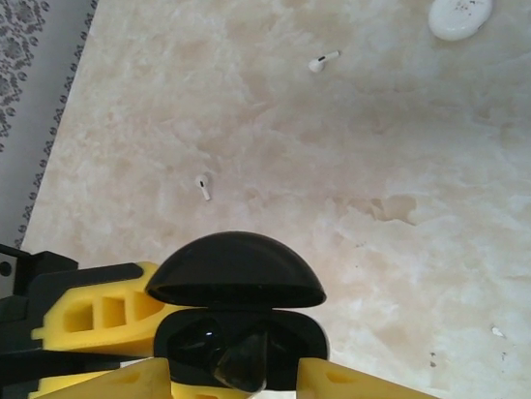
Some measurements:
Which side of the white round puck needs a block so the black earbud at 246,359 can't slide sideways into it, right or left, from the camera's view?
left
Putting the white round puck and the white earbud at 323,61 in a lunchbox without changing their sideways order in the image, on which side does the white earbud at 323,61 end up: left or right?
left
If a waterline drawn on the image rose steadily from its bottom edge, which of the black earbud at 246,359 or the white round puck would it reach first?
the black earbud
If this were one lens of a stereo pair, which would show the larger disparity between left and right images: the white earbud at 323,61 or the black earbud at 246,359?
the black earbud
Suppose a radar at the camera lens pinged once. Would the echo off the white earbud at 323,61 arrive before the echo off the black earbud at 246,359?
no
